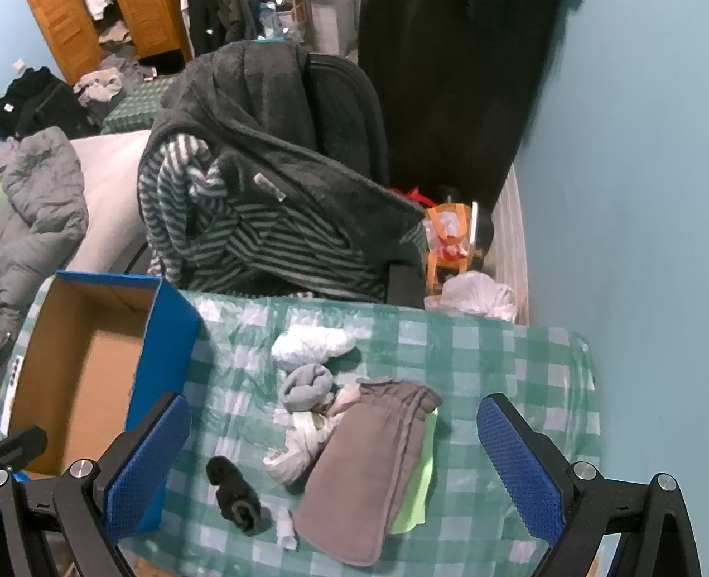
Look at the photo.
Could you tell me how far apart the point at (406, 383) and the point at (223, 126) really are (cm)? 45.5
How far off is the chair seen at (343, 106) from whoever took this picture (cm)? 46.7
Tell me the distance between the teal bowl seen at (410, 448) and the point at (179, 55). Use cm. not in view
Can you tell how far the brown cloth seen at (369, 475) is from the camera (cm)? 29.7
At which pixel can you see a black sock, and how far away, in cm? (235, 497), 30.1 centimeters
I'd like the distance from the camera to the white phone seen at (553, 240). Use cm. no white phone in view
